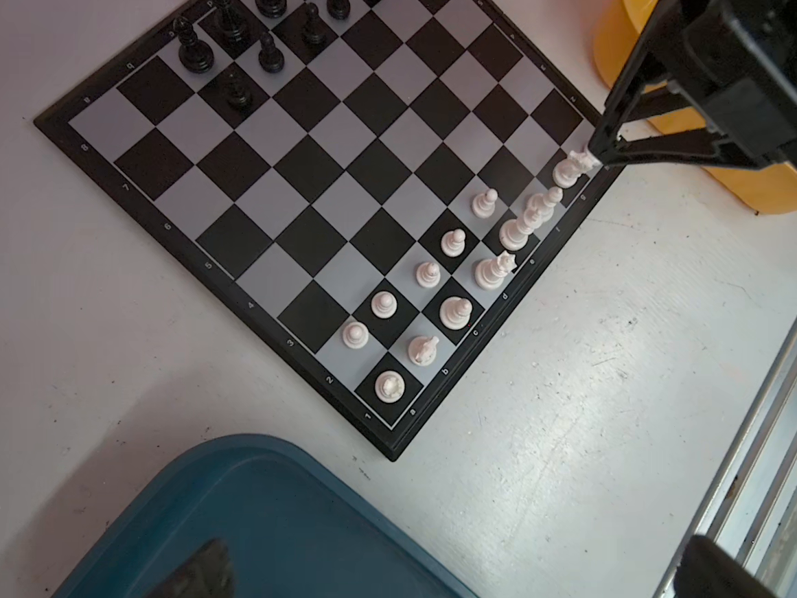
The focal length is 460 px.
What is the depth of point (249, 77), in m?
0.300
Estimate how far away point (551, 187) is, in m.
0.336
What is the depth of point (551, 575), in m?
0.314
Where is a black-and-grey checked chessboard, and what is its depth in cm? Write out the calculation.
Pixel: (304, 195)
Edges: (213, 291), (488, 0)
Apparent span = √((488 - 213)² + (291 - 0)²) = 400 px
Physical span ≈ 27.7 cm
Distance from the camera = focal length × physical span / apparent span = 460 × 27.7 / 400 = 31.9 cm
